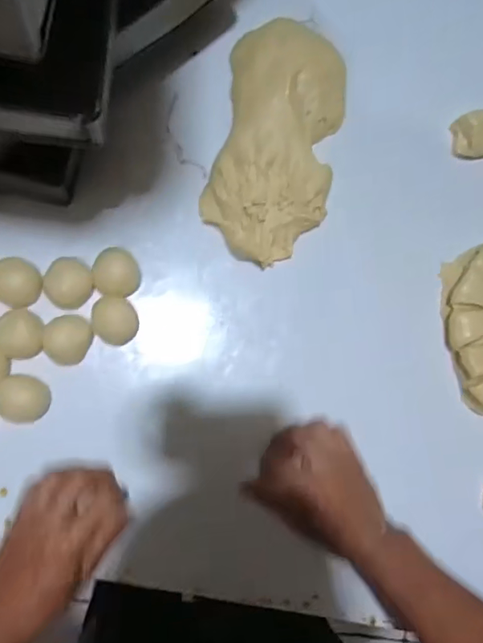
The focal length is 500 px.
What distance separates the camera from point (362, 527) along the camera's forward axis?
456 mm

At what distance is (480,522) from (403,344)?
33.0 cm

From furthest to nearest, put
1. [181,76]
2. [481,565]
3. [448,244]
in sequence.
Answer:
[448,244] → [481,565] → [181,76]

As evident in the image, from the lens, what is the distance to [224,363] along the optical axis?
519 mm

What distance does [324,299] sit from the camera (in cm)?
103.0

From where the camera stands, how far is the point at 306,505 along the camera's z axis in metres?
0.471

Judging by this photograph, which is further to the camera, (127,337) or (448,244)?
(448,244)

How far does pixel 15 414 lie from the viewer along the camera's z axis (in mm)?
467

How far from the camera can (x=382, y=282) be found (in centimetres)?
98.7

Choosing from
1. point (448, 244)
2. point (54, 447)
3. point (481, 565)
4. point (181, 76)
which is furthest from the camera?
point (448, 244)

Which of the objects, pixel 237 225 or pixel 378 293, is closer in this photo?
pixel 237 225

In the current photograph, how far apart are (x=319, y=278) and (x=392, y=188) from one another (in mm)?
223

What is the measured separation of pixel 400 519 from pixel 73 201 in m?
0.763

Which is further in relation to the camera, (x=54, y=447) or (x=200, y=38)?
(x=200, y=38)

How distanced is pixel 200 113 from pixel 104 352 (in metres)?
0.271

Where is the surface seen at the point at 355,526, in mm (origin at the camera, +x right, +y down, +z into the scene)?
(103, 186, 453)

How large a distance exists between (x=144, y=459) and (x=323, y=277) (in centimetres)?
63.8

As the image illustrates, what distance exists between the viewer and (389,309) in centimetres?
97.7

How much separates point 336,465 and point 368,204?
64.8cm

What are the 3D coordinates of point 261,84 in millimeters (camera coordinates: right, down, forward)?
(20, -240, 505)

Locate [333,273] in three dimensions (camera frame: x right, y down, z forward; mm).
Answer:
(188, -98, 1023)

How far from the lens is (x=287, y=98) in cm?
50.6

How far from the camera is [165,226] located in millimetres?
517
